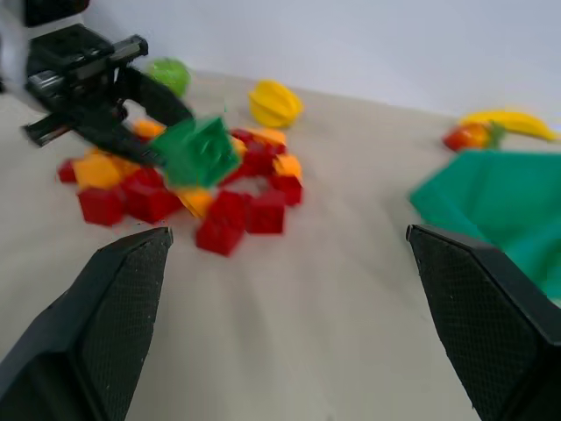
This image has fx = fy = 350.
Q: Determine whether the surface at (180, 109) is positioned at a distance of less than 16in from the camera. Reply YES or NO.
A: YES
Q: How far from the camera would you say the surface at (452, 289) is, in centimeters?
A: Roughly 7.9cm.
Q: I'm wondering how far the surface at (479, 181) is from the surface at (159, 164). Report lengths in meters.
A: Approximately 0.277m.
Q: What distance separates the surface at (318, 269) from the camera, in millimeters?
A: Approximately 282mm.
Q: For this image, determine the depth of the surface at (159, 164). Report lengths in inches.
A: I'd estimate 8.5in.
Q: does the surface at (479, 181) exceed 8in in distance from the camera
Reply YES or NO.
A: YES
